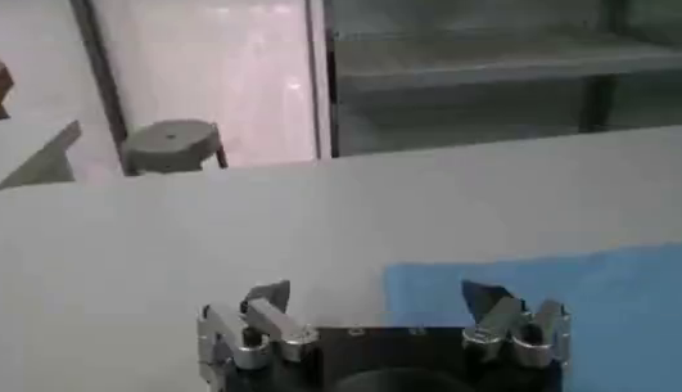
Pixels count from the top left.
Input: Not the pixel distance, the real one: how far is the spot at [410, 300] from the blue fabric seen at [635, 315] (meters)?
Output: Just about 0.125 m.
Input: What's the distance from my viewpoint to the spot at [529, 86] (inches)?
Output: The camera is 52.2 in from the spot at [529, 86].
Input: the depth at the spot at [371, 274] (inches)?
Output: 10.7 in.
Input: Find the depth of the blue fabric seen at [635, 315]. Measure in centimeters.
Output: Looks like 23.2 cm.
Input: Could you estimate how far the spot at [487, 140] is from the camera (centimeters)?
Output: Its depth is about 139.8 cm.
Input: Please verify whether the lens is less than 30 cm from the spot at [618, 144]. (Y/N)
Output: N
